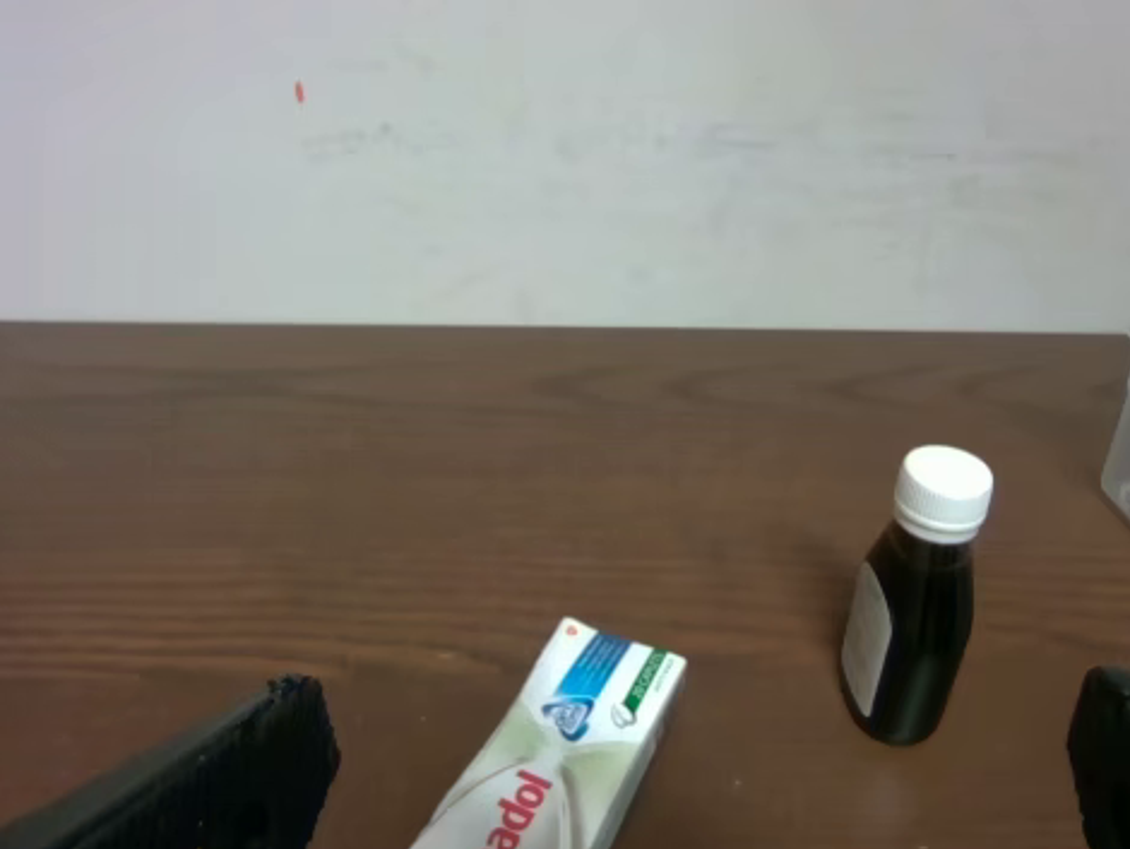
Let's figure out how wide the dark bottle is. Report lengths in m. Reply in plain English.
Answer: To grasp the dark bottle, the gripper must open about 0.04 m.
